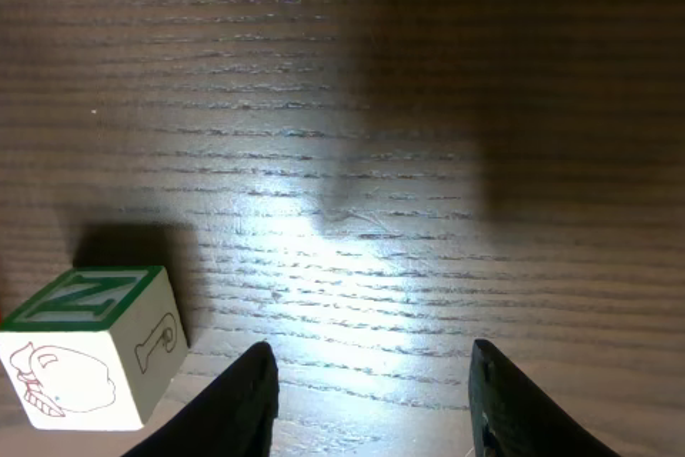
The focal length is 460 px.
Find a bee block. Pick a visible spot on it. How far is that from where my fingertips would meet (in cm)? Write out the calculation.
Where the fingertips would meet: at (364, 382), depth ≈ 9.5 cm
Bee block: at (92, 349), depth ≈ 10.4 cm
Ahead = object depth - fingertip depth = 10.4 - 9.5 = 0.9 cm
Right of the fingertips ≈ -6.1 cm
Down from the fingertips ≈ -0.4 cm
Distance = √(ahead² + right² + down²) = √(0.9² + (-6.1)² + (-0.4)²) = 6.2 cm
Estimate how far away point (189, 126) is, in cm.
11.0
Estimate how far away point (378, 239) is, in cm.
11.8
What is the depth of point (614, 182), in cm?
10.7
